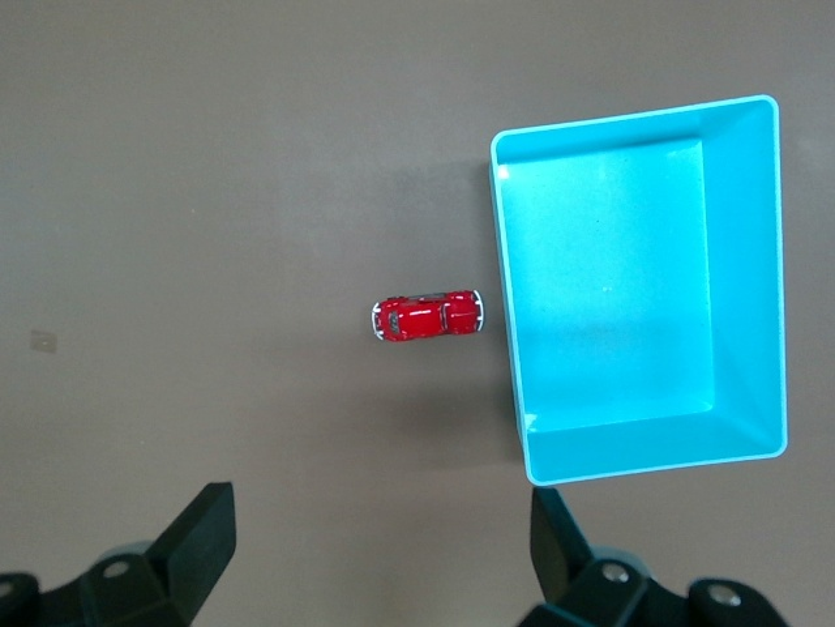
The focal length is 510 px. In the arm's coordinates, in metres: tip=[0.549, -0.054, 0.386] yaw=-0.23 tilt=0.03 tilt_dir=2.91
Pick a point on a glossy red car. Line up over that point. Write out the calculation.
Glossy red car: at (401, 319)
Spot straight below the gripper: (415, 335)
Gap right in the picture ≈ -0.014 m
Gap up in the picture ≈ 0.016 m
Picture right, in the arm's axes = (cos(yaw), sin(yaw)) = (cos(-0.23), sin(-0.23)) = (0.974, -0.228)
Picture up, in the arm's axes = (-sin(yaw), cos(yaw)) = (0.228, 0.974)
Move = gap right · picture right + gap up · picture up = -0.014 · (0.974, -0.228) + 0.016 · (0.228, 0.974) = (-0.010, 0.019) m
Goal = tip + move = (0.549, -0.054) + (-0.010, 0.019) = (0.539, -0.035) m
Length of the move = √((-0.010)² + 0.019²) = 0.021 m
Already lined up (within 0.02 m)? 0.021 ≥ 0.02, so no
